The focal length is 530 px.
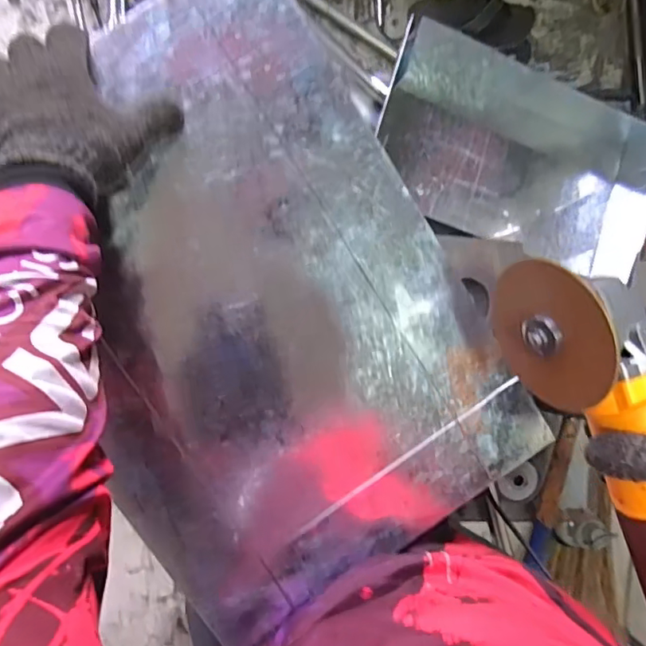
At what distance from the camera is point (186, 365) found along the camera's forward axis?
0.446m

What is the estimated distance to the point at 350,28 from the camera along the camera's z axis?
4.186ft

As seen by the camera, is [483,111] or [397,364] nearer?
[397,364]

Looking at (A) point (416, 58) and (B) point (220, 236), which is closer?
(B) point (220, 236)

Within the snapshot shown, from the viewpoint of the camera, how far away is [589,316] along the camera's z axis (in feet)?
1.036

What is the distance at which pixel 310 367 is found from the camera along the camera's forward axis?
46.4 centimetres

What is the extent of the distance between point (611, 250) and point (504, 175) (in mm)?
180

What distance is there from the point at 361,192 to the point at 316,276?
0.081 metres

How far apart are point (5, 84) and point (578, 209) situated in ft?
2.455

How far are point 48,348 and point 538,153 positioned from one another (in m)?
0.746

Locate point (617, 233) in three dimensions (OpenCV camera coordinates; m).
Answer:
(0.405, -0.119, 0.776)

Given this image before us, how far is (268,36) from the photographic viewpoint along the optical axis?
45.1 centimetres

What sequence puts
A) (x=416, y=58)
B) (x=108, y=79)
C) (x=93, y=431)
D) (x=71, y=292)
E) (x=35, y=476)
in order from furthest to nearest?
(x=416, y=58) > (x=108, y=79) > (x=71, y=292) > (x=93, y=431) > (x=35, y=476)

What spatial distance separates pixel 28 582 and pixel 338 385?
0.306 metres

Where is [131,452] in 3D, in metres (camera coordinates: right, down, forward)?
(-0.164, 0.111, 0.436)

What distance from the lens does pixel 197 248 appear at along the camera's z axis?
44.7cm

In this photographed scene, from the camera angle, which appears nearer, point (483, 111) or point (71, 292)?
point (71, 292)

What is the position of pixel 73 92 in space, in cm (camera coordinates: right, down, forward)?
(-16.9, -15.4, 36.2)

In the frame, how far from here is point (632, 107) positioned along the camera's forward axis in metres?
1.444

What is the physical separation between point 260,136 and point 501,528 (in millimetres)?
638

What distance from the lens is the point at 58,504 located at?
0.728 ft

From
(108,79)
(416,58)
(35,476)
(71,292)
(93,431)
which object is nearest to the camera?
(35,476)

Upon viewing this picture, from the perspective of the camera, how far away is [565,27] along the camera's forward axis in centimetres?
141.2
